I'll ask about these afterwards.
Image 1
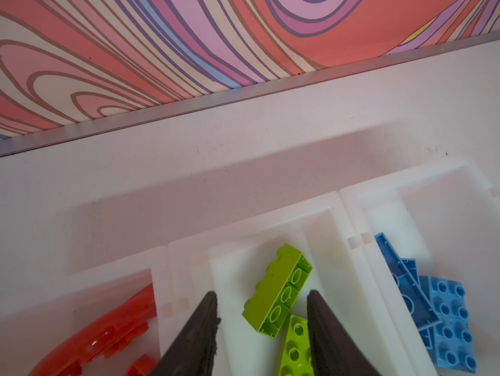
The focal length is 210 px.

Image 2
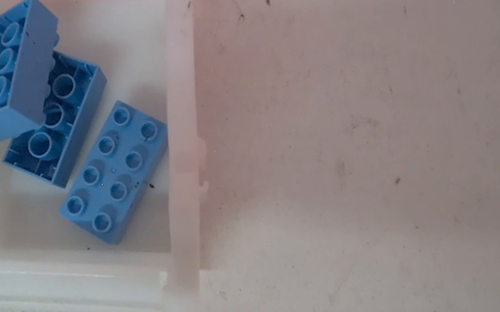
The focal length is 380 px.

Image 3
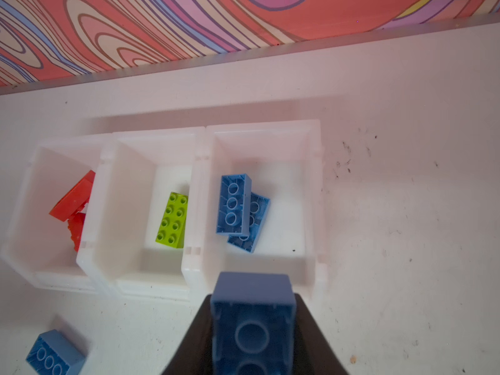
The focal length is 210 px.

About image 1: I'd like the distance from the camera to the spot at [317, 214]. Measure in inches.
approx. 5.8 inches
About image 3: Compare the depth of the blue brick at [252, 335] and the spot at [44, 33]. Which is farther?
the spot at [44, 33]
